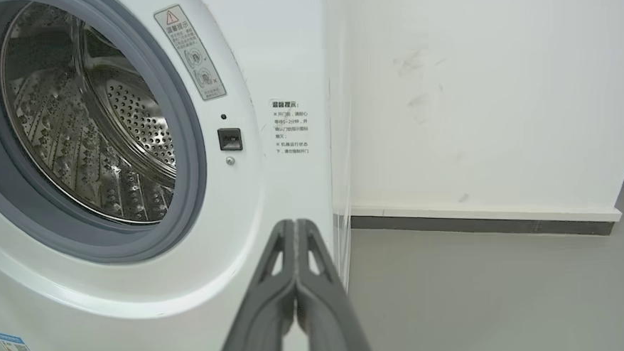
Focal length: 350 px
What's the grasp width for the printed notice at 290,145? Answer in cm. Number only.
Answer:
3.1
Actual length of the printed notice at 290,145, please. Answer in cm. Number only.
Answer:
4.7
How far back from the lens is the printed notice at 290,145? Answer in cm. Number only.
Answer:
31.0
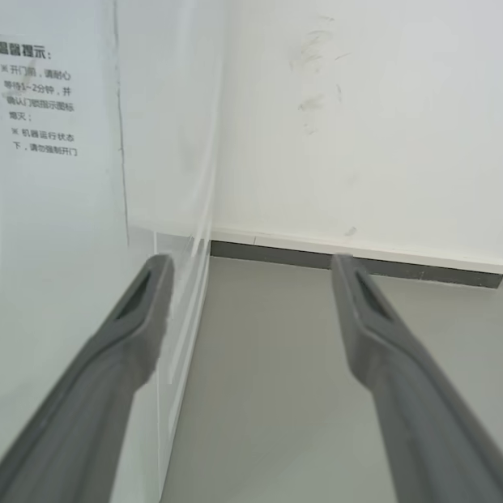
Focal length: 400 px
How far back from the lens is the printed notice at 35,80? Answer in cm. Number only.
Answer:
16.5
